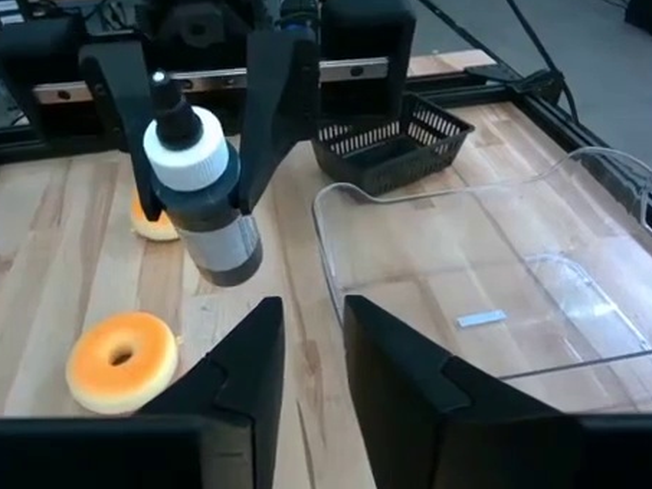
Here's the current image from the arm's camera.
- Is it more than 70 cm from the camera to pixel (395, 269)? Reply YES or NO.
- NO.
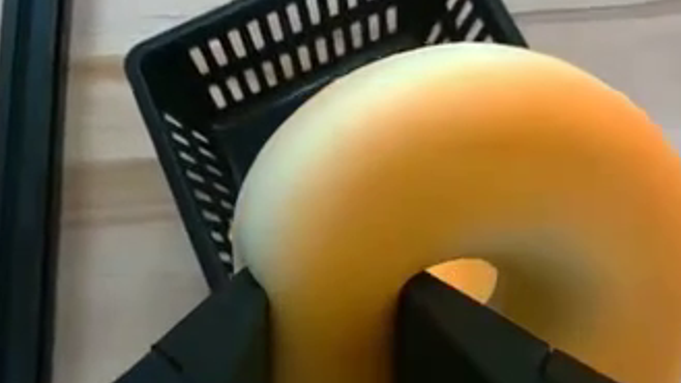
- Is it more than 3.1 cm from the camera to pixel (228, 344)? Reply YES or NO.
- YES.
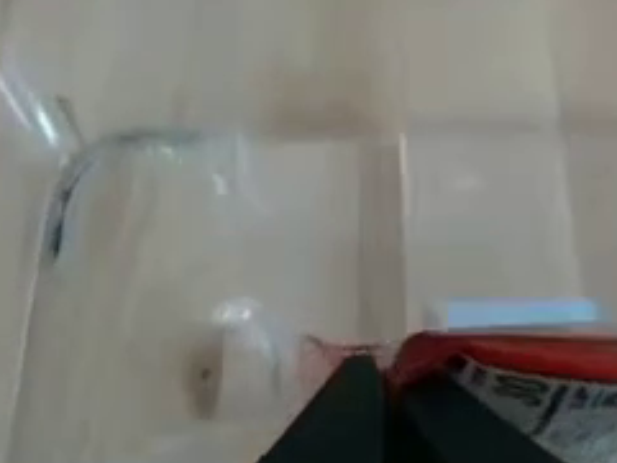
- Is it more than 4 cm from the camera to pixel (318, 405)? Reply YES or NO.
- YES.
